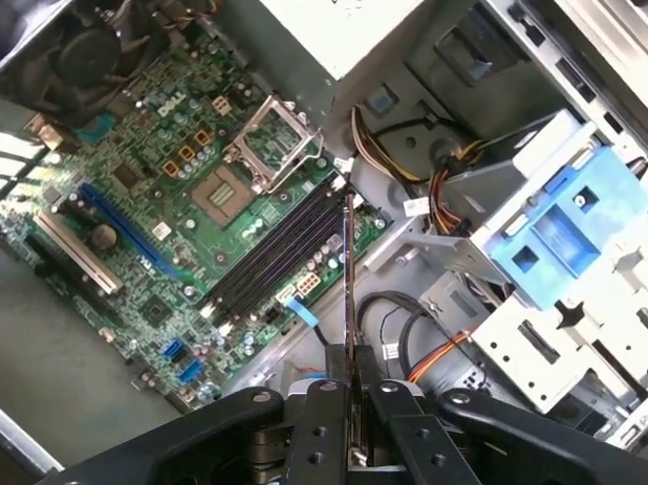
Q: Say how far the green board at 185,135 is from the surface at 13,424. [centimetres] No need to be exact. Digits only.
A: 24
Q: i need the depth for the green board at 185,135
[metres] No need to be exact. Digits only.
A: 0.35
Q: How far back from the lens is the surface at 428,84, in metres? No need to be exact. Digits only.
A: 0.36
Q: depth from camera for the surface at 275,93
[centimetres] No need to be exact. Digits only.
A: 36
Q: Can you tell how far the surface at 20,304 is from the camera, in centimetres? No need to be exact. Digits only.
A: 31
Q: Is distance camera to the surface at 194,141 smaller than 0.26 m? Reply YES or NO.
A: NO.
